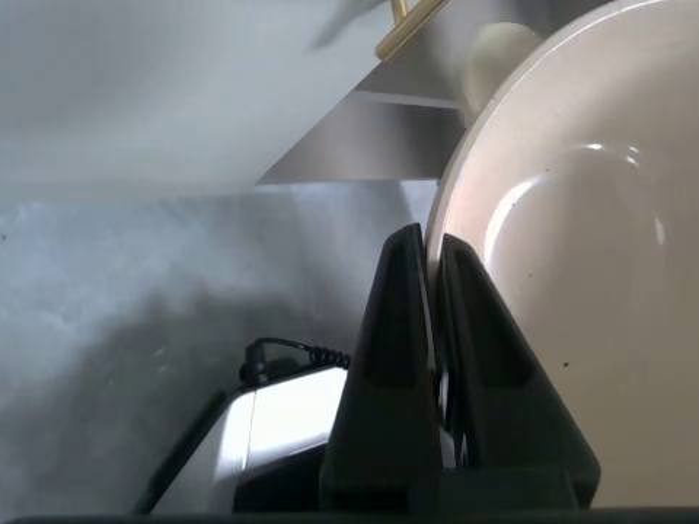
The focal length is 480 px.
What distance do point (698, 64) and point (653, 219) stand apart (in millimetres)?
52

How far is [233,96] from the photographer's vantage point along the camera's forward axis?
1.226ft

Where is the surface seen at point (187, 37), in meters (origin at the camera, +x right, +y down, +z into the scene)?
(-0.094, -0.131, 0.285)

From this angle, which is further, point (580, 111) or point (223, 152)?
point (223, 152)

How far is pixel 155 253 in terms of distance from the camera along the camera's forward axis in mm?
735

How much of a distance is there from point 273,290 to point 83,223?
290 mm

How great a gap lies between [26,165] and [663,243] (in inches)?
19.71

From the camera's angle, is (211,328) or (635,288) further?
(211,328)

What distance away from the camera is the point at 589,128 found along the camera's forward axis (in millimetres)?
145

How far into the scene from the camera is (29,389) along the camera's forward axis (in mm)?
659

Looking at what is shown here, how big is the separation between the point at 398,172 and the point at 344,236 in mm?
159

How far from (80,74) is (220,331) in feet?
1.714

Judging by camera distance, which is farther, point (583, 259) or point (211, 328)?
point (211, 328)

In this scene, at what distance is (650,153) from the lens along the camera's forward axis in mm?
149

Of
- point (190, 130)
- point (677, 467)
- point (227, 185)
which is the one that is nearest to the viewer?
point (677, 467)

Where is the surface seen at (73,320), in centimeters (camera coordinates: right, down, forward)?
(-37.6, 8.1, 68.2)

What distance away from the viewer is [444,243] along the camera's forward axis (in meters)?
0.108

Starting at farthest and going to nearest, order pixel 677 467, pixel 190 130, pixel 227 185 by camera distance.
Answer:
1. pixel 227 185
2. pixel 190 130
3. pixel 677 467

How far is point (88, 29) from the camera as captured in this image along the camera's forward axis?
10.50 inches

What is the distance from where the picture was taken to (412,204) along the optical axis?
0.950 m

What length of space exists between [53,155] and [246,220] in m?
0.382

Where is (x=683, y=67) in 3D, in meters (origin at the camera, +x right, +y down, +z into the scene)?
(0.095, -0.056, 0.126)

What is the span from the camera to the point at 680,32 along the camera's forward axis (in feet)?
0.383
